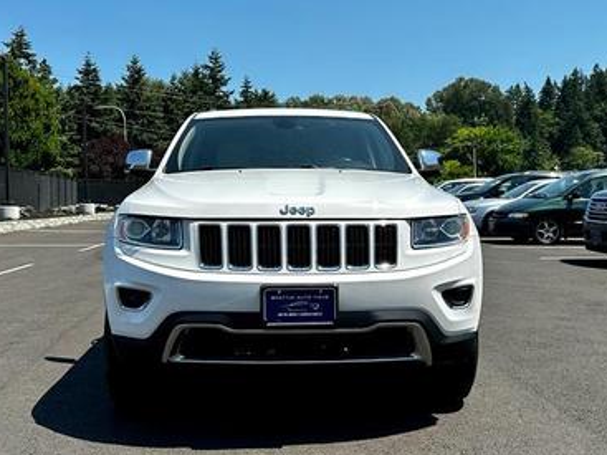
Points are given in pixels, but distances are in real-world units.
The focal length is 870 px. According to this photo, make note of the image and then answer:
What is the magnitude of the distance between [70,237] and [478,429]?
2160cm

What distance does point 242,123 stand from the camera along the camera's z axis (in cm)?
627

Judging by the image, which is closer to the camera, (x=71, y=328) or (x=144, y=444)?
(x=144, y=444)

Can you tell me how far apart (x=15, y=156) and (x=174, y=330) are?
5807cm

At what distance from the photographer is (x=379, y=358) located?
4278mm

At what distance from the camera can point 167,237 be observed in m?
4.41

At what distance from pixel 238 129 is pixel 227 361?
2369 millimetres

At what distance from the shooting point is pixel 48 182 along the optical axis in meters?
47.1

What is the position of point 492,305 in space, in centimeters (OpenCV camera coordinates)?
(201, 83, 933)

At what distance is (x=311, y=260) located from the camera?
14.0ft

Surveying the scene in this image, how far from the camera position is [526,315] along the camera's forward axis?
28.2 feet

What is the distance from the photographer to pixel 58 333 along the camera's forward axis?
7.65 meters

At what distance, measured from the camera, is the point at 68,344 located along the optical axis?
7109 millimetres

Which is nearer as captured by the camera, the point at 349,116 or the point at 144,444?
the point at 144,444

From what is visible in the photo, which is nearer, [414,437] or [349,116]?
[414,437]

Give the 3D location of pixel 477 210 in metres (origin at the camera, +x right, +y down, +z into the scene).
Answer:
(4.51, -0.43, 22.71)

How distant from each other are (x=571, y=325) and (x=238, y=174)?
4.09m

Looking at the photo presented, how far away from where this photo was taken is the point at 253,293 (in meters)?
4.16

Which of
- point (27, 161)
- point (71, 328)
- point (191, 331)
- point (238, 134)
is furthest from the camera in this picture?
point (27, 161)

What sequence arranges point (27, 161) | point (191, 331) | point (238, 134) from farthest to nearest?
point (27, 161) → point (238, 134) → point (191, 331)

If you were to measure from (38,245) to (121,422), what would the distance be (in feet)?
55.1

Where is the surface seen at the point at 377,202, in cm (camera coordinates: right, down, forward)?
(38, -13, 442)

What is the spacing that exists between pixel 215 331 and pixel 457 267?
4.17ft
